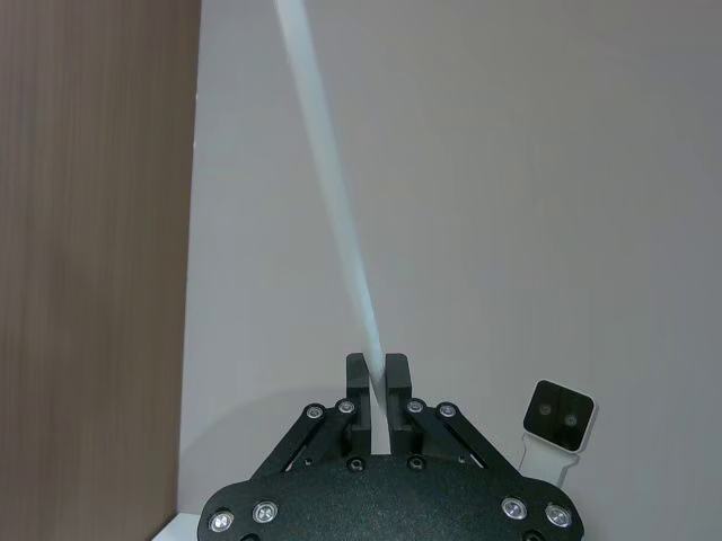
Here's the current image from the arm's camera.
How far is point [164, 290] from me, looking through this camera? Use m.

Around 0.694m

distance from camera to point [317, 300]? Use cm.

Around 73.4cm

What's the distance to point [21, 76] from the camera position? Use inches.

Around 16.8in

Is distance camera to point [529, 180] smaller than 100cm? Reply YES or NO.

YES

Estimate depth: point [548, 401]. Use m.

Around 0.328m

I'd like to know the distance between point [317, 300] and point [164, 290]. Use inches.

Around 9.5in

